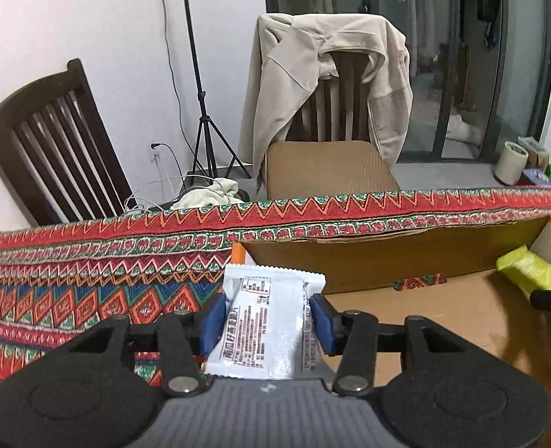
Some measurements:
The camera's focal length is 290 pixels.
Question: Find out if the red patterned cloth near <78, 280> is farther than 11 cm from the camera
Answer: Yes.

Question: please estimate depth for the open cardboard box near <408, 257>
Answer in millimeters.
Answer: 226 mm.

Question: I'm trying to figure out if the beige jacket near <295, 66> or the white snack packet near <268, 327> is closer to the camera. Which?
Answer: The white snack packet.

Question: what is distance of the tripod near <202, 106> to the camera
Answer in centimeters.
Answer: 134.5 cm.

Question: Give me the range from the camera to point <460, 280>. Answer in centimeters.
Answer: 23.7 cm.

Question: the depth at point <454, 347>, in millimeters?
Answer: 70 mm.

